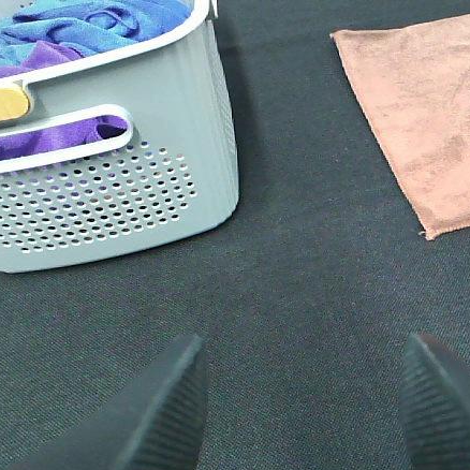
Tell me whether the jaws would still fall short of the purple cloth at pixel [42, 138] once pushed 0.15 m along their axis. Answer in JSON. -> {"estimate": true}
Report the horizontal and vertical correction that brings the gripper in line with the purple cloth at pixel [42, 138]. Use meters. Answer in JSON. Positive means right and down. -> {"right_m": -0.177, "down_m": -0.002}
